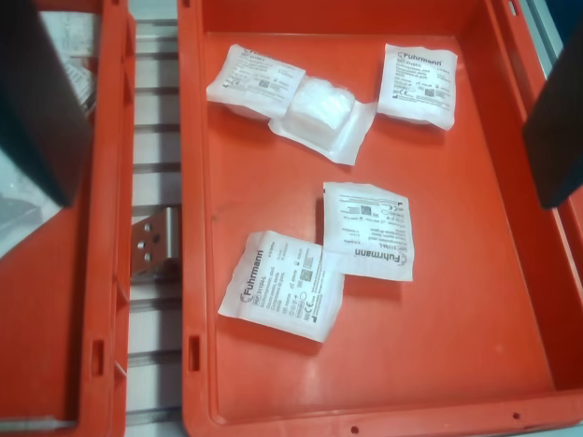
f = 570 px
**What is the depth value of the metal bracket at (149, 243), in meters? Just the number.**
0.425

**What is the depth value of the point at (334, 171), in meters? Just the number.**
0.496

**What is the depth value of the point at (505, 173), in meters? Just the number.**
0.503

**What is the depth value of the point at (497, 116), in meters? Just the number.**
0.514

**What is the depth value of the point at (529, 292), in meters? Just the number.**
0.470

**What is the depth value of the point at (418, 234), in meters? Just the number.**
0.481

